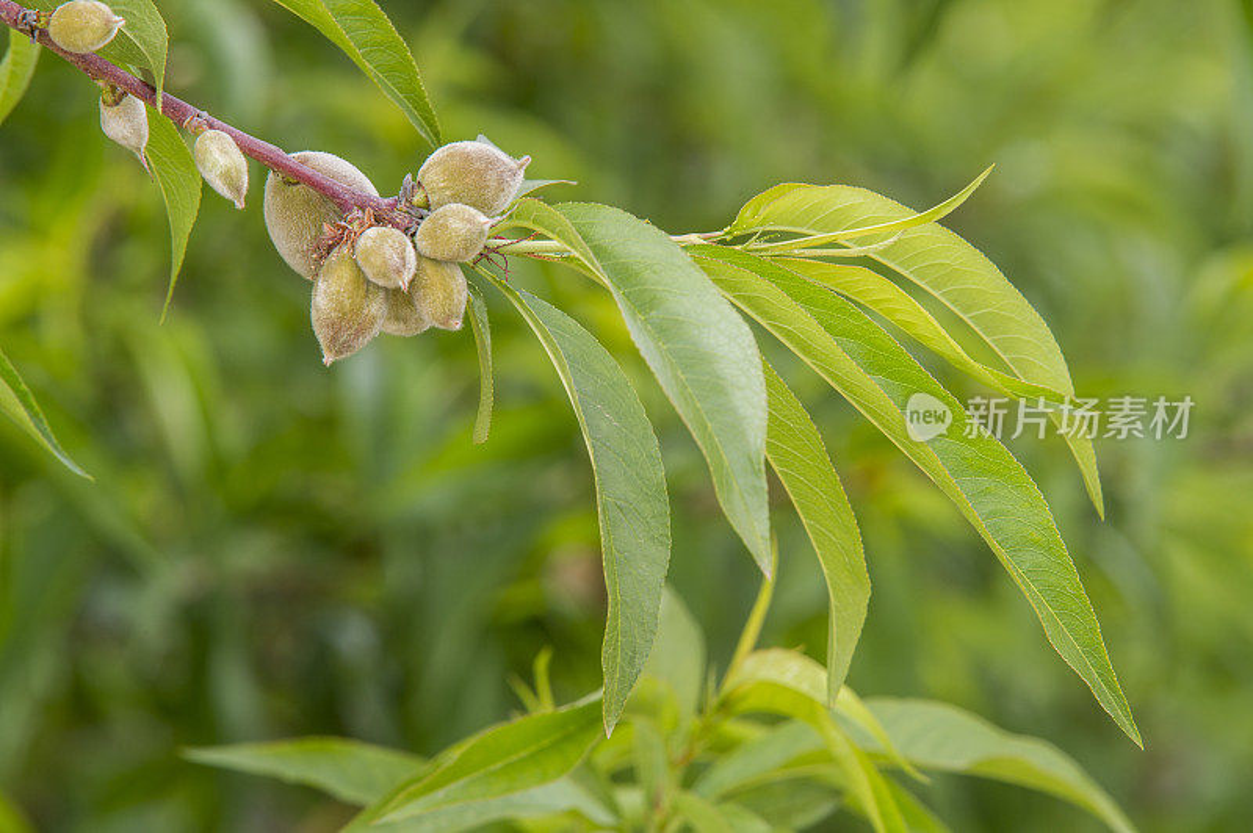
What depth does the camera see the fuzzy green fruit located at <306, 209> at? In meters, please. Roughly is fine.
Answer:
0.35 meters
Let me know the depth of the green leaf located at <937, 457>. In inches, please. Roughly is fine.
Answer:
13 inches
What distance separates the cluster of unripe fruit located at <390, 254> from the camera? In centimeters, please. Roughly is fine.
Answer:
33 centimeters
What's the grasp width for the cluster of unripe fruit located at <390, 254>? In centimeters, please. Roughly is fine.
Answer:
4 centimeters
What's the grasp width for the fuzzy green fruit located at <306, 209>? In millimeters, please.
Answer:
14 millimeters
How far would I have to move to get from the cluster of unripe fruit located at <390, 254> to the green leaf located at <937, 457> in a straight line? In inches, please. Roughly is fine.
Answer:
4 inches
